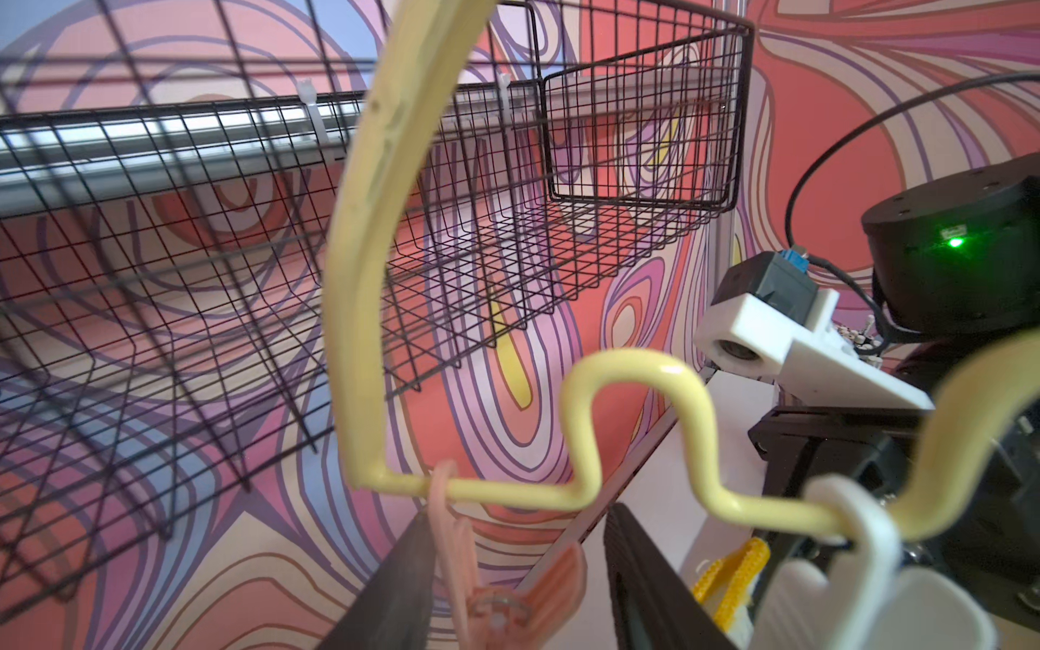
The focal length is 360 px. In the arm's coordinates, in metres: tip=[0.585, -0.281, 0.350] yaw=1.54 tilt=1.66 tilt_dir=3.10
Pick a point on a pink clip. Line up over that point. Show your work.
Pink clip: at (554, 574)
Going straight down, the gripper lands at: (523, 524)
Offset right in the picture: about 0.006 m
Offset up in the picture: about -0.001 m
Picture right, in the arm's axes = (cos(yaw), sin(yaw)) = (cos(1.54), sin(1.54)) = (0.031, 1.000)
Picture up, in the arm's axes = (-sin(yaw), cos(yaw)) = (-1.000, 0.031)
Move = offset right * picture right + offset up * picture up = 0.006 * (0.031, 1.000) + (-0.001) * (-1.000, 0.031) = (0.001, 0.006) m
New position = tip + move = (0.585, -0.281) + (0.001, 0.006) = (0.586, -0.275) m
Distance to move = sqrt(0.001^2 + 0.006^2) = 0.006 m
Lined up to begin with (within 0.02 m)? 0.006 < 0.02, so yes
